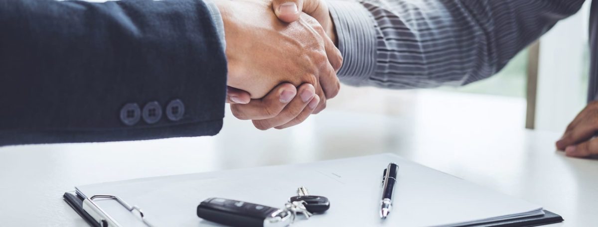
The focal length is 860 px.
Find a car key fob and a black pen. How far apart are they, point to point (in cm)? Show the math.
Car key fob: pixel (311, 200), depth ≈ 101.2 cm
Black pen: pixel (388, 188), depth ≈ 108.2 cm
Gap in the image plane ≈ 9.7 cm
Depth gap = 108.2 − 101.2 = 7.0 cm
Straight-line distance = √(gap in the image plane² + depth gap²) = √(9.7² + 7.0²) = 12.0 cm
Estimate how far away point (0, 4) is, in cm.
98.0
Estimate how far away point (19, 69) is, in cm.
97.8
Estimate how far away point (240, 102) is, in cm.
132.2
